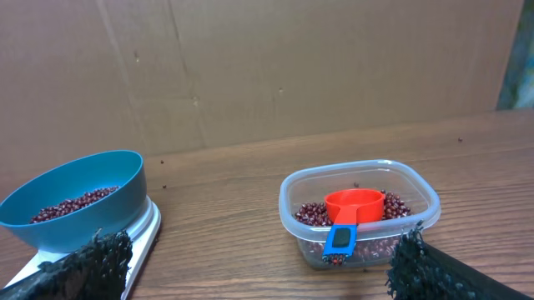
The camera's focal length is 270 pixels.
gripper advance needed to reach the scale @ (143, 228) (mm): 210
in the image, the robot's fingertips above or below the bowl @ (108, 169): below
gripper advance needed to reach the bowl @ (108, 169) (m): 0.30
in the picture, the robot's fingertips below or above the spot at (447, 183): below
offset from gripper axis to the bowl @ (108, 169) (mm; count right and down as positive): -249, 136
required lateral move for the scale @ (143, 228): left
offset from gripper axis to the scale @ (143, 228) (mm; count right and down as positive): -163, 175
